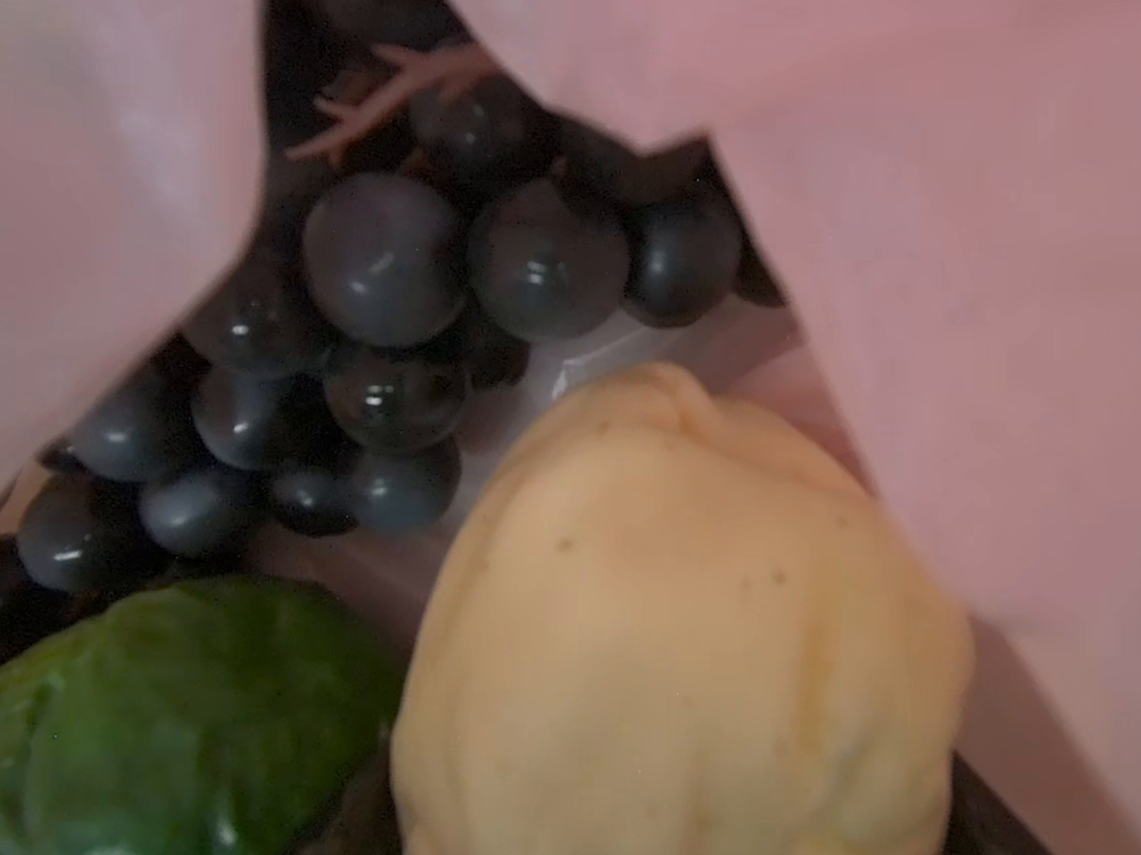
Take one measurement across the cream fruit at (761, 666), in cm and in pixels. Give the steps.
Actual span ≈ 6.2 cm
Endpoints: (411, 666), (974, 666)
Apparent span = 974 − 411 = 563 px
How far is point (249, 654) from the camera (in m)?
0.10
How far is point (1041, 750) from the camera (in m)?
0.11
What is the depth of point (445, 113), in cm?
7.9
